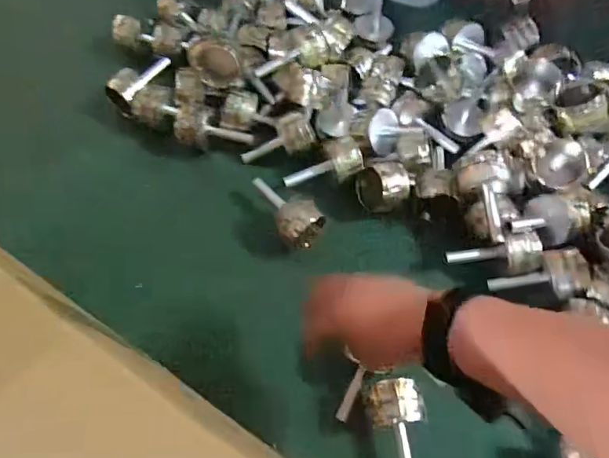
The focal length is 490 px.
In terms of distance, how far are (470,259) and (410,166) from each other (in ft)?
0.478

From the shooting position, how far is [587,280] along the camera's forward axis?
54.9 cm

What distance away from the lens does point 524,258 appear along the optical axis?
1.868 feet

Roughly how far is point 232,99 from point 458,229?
0.358 meters

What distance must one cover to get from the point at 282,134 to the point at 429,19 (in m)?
0.303

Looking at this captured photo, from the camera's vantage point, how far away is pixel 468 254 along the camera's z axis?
58.6 cm

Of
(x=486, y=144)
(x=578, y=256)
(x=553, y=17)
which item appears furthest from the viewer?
(x=553, y=17)

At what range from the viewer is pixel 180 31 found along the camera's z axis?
2.467 feet

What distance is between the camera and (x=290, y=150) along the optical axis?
0.662 metres

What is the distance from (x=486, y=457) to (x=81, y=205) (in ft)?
1.982

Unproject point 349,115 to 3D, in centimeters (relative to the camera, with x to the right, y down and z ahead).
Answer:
(6.4, -16.2, 68.9)

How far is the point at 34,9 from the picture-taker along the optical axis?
3.596ft

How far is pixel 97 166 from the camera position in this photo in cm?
70.2

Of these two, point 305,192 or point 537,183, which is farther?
point 305,192

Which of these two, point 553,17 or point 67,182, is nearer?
point 67,182

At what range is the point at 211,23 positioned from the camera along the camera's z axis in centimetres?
75.0

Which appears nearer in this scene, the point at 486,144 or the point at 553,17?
the point at 486,144

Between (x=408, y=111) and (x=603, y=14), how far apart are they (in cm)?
40.8

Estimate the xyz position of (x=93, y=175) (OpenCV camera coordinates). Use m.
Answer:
(-0.306, -0.078, 0.701)

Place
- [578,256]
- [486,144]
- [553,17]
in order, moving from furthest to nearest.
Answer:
1. [553,17]
2. [486,144]
3. [578,256]

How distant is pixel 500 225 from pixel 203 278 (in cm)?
39.7

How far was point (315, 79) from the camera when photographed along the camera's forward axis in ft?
2.095

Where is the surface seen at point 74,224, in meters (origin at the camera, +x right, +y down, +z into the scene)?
(-0.325, -0.007, 0.683)
